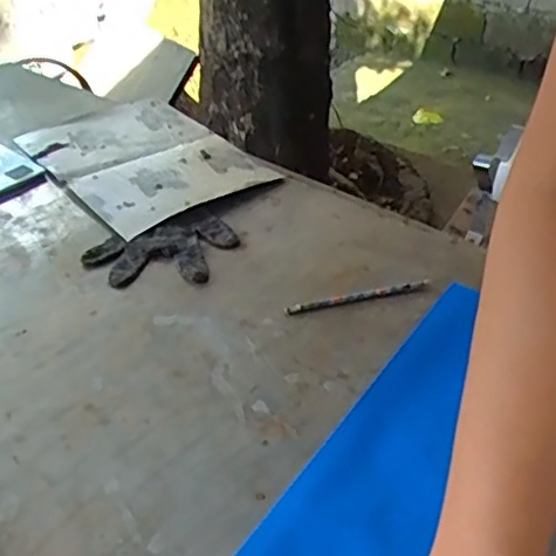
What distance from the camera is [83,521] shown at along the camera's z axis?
20.71 inches

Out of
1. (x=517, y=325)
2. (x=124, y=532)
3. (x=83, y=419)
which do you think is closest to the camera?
(x=517, y=325)

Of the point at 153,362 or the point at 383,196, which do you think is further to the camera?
the point at 383,196

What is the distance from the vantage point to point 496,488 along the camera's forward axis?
337 millimetres

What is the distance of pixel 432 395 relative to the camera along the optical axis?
0.610 m

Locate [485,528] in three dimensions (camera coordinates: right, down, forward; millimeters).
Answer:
(101, 122, 332)

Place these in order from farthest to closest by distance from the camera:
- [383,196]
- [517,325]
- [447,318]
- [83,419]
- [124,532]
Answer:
[383,196]
[447,318]
[83,419]
[124,532]
[517,325]

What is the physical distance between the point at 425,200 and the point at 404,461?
1640 millimetres

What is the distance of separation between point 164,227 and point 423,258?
0.307m

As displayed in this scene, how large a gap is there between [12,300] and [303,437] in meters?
0.348

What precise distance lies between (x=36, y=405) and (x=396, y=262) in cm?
41.3

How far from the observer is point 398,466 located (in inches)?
21.98

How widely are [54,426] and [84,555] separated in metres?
0.128

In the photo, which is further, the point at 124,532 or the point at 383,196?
the point at 383,196

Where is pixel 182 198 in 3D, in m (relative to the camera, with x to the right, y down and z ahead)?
(-0.119, -0.099, 0.842)

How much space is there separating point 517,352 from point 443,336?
32.7cm

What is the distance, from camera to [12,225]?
83.0cm

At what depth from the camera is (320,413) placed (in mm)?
614

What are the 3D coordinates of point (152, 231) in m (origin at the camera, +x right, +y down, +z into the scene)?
(-0.148, -0.055, 0.807)

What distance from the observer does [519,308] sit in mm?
351

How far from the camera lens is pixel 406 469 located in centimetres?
55.4

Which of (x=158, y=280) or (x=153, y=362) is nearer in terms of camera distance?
(x=153, y=362)

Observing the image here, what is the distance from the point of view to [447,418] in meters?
0.586
